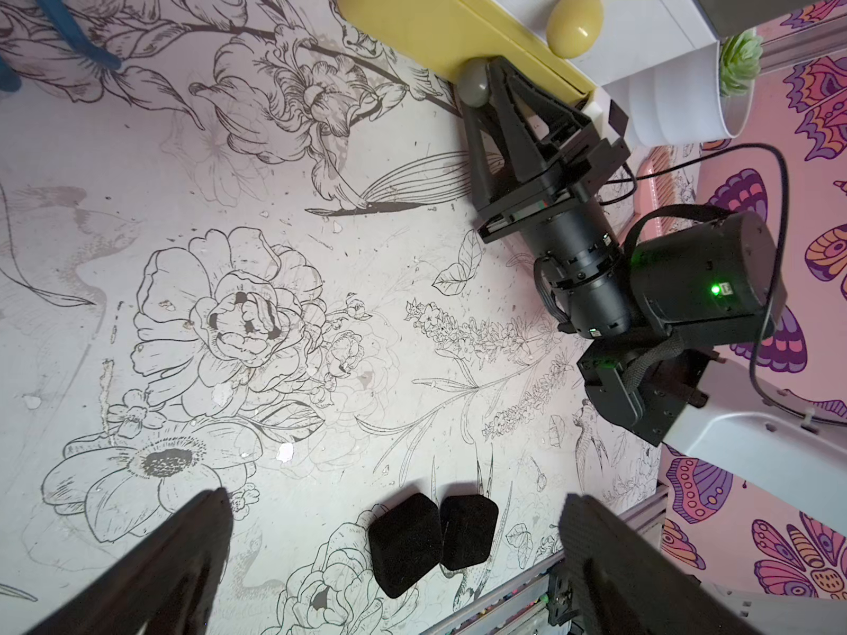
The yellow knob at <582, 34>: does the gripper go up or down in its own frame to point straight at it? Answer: up
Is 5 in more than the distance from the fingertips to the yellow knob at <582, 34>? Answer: no
